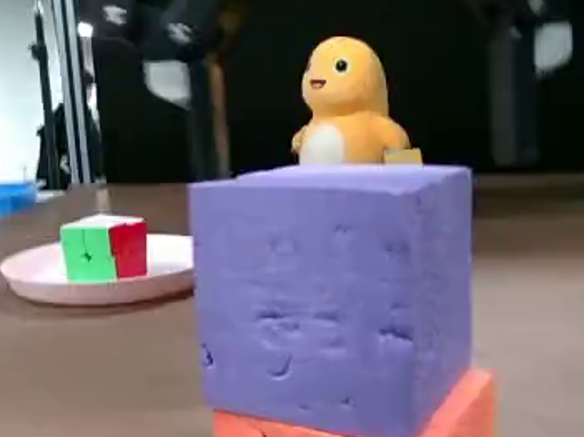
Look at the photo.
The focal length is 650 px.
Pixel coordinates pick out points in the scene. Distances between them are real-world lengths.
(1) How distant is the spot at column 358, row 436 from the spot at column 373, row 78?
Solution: 30.7in.
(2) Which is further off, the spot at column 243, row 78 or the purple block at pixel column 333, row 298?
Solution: The spot at column 243, row 78.
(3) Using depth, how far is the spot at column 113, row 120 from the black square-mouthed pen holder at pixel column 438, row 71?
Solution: Not found.
